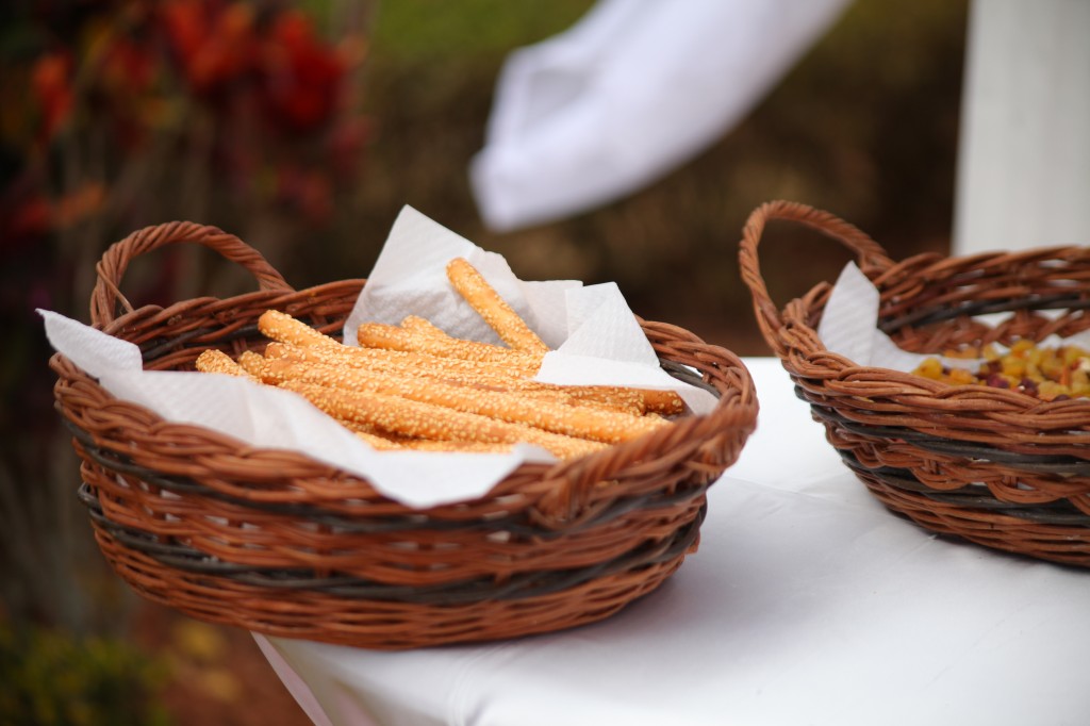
Which is farther from the spot the photo was taken from, the sesame breadstick located at (488, 378) or the brown wicker basket located at (356, 533)? Answer in a sentence. Answer: Checking the sesame breadstick located at (488, 378) against the brown wicker basket located at (356, 533), the farther from the camera turns out to be the sesame breadstick.
How far does the camera sit from the bread stick pile located at (448, 382)? No need to be exact. Answer in a sentence. Answer: Along the camera's viewing axis, the bread stick pile located at (448, 382) is 73 cm out.
whether the spot at (748, 621) is farther from the viewer than the basket handle located at (161, 238)
True or false? Answer: false
In three-dimensional space, how far apart are the brown wicker basket located at (356, 533) and the spot at (467, 291)? No need to be exact. Answer in a sentence. Answer: Between the brown wicker basket located at (356, 533) and the spot at (467, 291), the distance is 25 cm.
Can you see whether the spot at (198, 491) or the spot at (467, 291) is farther from the camera? Answer in a sentence. Answer: Out of the spot at (198, 491) and the spot at (467, 291), the one further from the camera is the spot at (467, 291).
How far away from the viewer does the spot at (138, 531) sit? No need to be exact. Answer in a sentence. Answer: The spot at (138, 531) has a depth from the camera of 66 cm.
